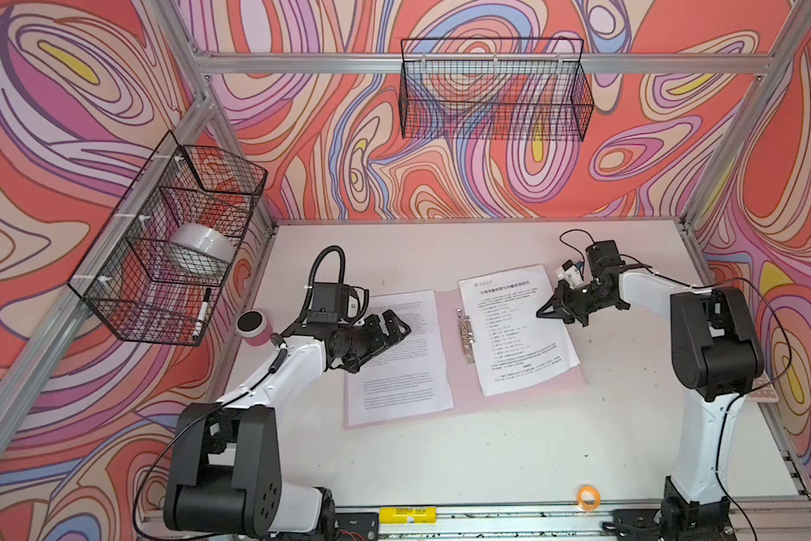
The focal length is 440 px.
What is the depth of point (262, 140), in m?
1.076
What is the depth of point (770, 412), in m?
0.939
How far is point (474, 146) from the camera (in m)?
1.111
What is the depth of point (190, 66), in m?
0.902
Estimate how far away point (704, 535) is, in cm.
68.4
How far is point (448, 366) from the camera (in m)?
0.943
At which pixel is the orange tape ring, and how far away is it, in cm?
(585, 490), 79.1 cm
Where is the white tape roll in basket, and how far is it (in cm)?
(204, 249), 73.7 cm
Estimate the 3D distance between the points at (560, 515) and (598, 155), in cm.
82.8
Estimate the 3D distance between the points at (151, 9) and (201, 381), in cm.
73.8
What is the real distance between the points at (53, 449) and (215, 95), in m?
0.727
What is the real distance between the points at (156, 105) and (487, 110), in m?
0.672
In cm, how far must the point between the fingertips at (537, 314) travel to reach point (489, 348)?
13.7
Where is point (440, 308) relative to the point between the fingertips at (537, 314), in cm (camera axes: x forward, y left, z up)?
3.2, 22.3, 1.1
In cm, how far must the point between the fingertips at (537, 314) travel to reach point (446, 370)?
24.4
